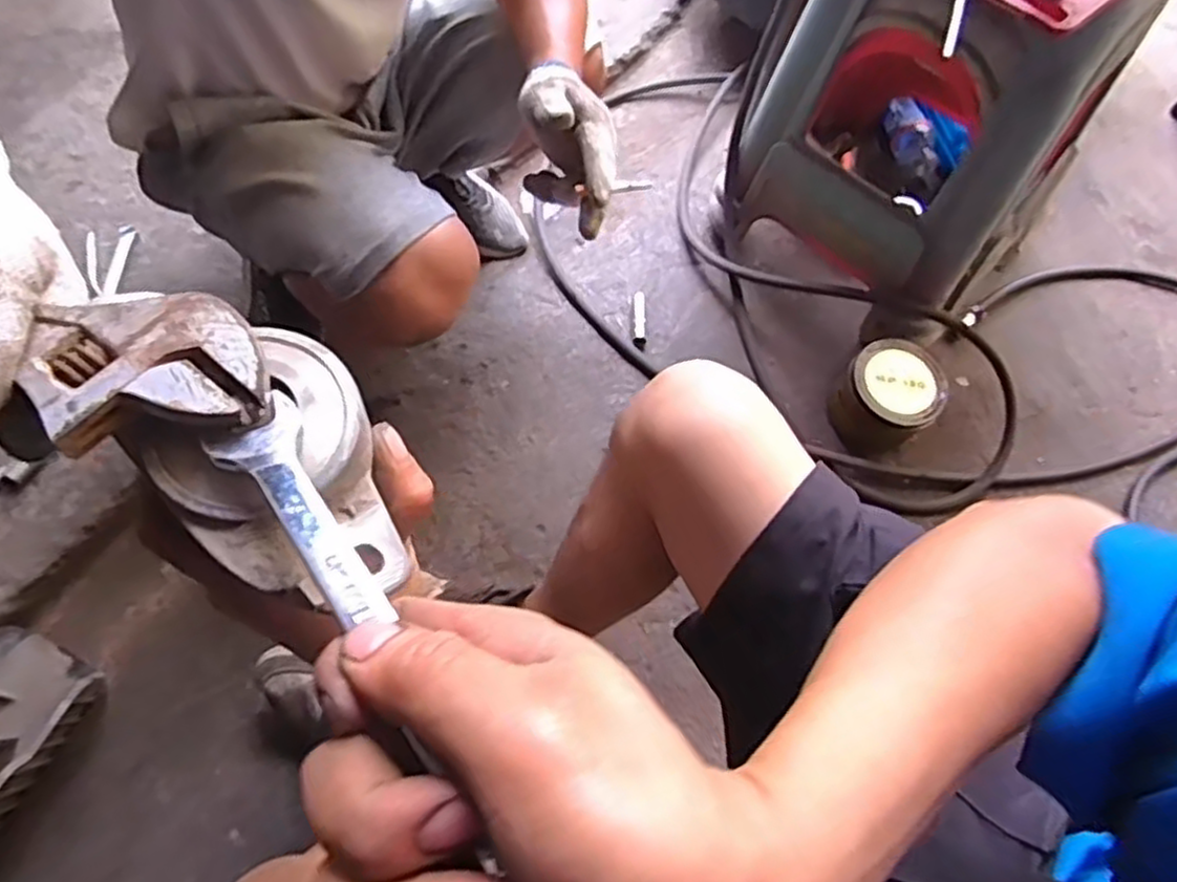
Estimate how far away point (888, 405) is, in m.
0.98
